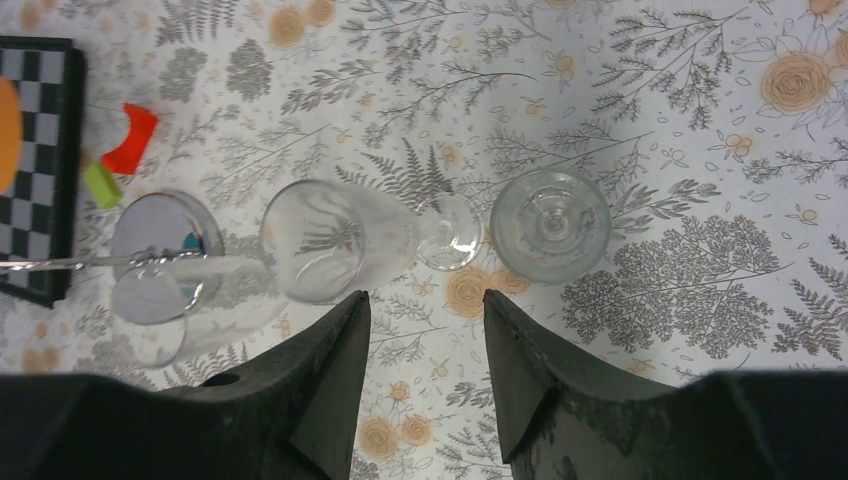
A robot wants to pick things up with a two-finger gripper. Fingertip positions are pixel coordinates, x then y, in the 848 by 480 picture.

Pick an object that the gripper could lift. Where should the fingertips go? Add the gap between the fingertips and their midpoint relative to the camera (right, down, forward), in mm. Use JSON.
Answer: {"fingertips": [[498, 266], [617, 192]], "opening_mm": 90, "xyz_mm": [84, -9, 285]}

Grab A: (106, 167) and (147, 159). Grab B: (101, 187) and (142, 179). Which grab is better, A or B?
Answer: A

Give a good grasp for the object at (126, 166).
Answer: [[124, 177], [147, 103]]

